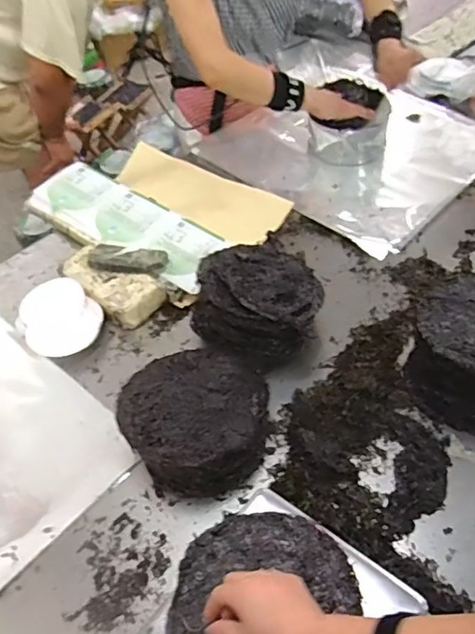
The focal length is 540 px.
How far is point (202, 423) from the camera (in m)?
0.795
